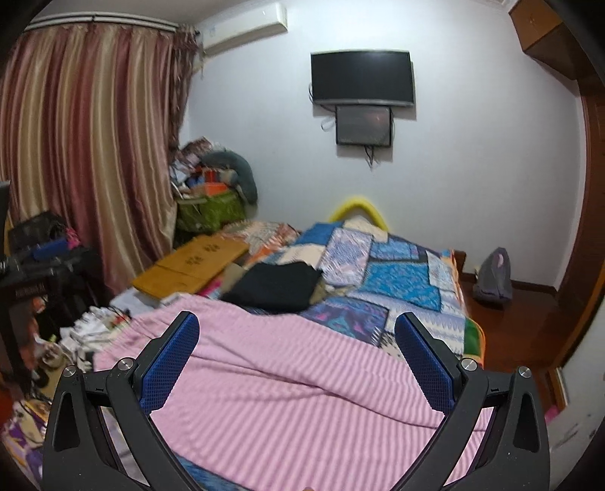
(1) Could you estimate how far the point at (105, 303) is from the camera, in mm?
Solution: Close to 1308 mm.
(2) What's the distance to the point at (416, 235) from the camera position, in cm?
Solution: Looks like 163.0 cm.
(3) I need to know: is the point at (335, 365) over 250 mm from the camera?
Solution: yes
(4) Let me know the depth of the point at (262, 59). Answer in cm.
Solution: Estimated at 149.5 cm.
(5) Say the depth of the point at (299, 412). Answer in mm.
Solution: About 285 mm from the camera.
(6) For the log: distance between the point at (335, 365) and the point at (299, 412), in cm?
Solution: That's roughly 11.6 cm.
